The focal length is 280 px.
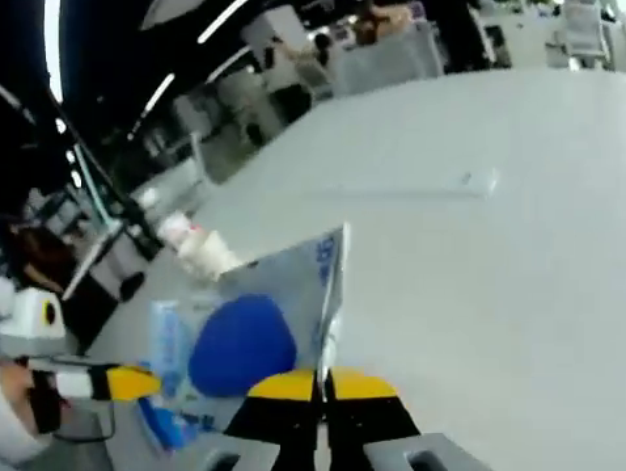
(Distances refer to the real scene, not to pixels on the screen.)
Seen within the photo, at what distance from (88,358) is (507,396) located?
82.5cm

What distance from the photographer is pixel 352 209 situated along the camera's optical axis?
390mm

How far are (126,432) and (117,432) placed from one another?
0.112 ft

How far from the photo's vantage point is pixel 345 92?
1.009 m

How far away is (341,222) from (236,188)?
448 mm

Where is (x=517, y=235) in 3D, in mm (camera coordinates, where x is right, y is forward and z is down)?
(203, 221, -2)

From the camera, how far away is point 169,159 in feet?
13.805

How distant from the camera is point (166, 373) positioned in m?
0.196

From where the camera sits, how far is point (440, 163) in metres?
0.369

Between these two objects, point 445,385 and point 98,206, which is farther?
point 98,206

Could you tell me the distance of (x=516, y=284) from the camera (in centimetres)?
19.0

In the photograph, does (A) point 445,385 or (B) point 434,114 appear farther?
(B) point 434,114

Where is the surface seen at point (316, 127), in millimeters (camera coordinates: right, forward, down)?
(10, 809, -330)

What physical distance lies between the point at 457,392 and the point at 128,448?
1.355ft

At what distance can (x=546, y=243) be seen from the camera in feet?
0.642

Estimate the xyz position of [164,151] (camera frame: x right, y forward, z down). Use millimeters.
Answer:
(-2539, 4125, -1452)

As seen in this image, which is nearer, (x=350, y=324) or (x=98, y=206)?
(x=350, y=324)

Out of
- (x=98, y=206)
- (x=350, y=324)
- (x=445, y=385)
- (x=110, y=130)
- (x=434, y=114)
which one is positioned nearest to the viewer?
(x=445, y=385)

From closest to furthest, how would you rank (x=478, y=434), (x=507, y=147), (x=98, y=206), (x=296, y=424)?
(x=296, y=424), (x=478, y=434), (x=507, y=147), (x=98, y=206)

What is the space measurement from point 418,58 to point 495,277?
90.0 cm

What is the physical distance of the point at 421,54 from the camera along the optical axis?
2.532ft

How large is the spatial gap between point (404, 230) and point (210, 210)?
55.7 cm

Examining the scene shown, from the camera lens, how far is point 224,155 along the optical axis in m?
4.294
